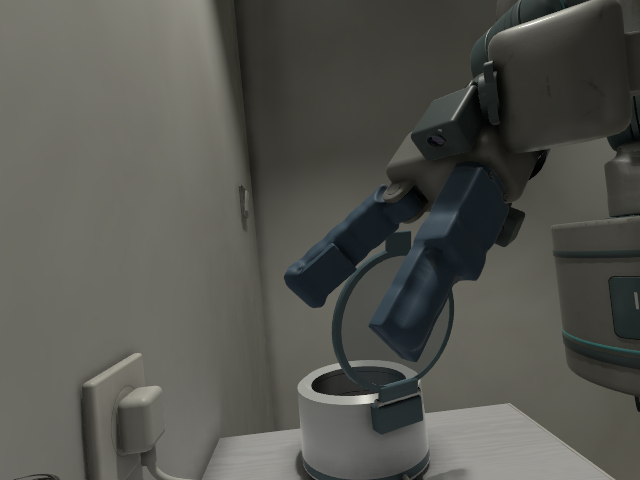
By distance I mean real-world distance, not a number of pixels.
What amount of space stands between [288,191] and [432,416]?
38.42 inches

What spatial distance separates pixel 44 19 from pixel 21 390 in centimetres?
23.5

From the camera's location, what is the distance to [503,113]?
8.60 inches

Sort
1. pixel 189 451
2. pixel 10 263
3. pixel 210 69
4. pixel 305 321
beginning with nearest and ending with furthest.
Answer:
pixel 10 263 < pixel 189 451 < pixel 210 69 < pixel 305 321

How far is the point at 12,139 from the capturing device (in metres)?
0.226

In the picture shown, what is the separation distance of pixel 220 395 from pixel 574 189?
145.7 cm

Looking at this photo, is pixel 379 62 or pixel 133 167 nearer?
pixel 133 167

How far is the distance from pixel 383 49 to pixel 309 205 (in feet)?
2.094

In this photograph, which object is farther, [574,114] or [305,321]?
[305,321]

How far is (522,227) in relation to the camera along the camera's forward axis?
4.844 ft

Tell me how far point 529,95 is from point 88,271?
0.305m

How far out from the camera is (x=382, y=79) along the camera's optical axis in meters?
1.470

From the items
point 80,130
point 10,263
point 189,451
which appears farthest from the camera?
point 189,451

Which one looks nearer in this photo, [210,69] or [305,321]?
[210,69]

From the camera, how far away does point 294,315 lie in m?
1.428

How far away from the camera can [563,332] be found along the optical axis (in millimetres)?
720

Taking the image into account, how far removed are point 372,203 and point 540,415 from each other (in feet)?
5.104

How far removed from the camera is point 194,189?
24.45 inches

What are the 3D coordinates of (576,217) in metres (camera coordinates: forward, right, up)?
(1.487, 0.953, 0.084)

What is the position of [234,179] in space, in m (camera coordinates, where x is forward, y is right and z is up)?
(1.045, -0.223, 0.158)

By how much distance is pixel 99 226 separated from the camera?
314 mm

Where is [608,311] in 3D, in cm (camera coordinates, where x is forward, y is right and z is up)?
(60.2, 43.4, -10.8)

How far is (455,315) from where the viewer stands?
145.5cm
